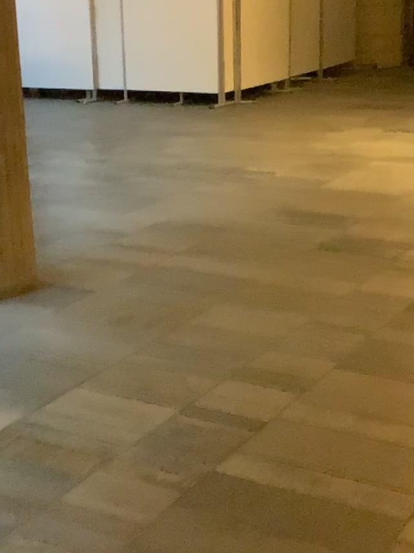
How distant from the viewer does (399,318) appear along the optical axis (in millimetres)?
4362

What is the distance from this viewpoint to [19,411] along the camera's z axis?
358 cm

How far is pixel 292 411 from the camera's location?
352 centimetres

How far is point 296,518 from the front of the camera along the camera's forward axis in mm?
2844

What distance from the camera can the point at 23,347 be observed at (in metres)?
4.15

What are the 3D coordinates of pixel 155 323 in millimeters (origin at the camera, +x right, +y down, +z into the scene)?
(-217, 198, 4382)

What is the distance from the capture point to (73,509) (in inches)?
115

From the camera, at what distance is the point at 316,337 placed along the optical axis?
164 inches

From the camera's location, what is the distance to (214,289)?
4.77 m

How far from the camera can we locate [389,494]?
2.96m
